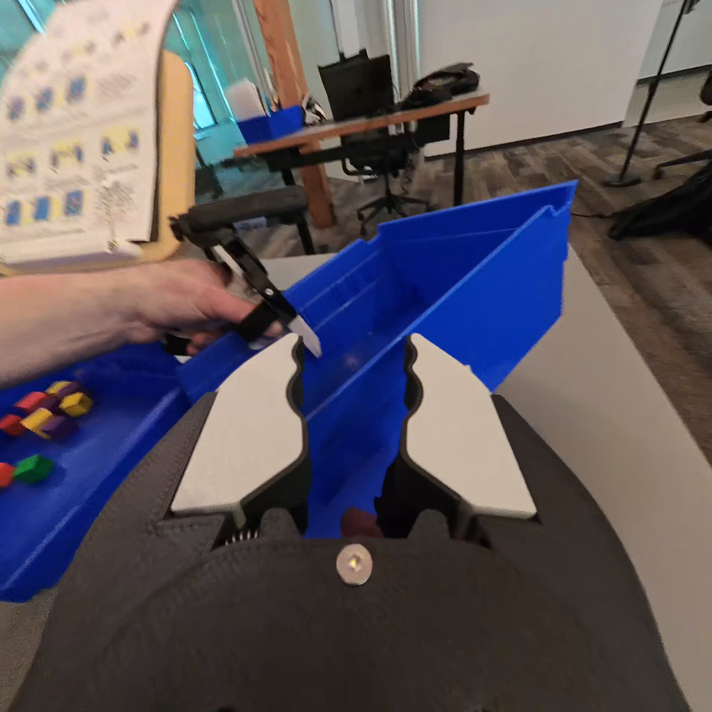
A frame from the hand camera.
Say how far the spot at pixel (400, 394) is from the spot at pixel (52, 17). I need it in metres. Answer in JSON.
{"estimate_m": 0.768}
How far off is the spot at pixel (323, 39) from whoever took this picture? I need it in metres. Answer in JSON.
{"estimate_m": 2.984}
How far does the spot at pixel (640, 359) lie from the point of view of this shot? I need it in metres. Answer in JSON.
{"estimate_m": 0.299}
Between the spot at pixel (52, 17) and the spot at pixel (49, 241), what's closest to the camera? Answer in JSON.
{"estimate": "spot at pixel (49, 241)"}
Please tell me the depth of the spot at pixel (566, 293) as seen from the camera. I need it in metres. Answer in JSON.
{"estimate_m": 0.395}
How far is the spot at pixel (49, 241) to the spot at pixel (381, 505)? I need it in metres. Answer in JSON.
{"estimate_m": 0.501}
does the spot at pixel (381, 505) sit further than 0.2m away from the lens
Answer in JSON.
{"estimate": false}
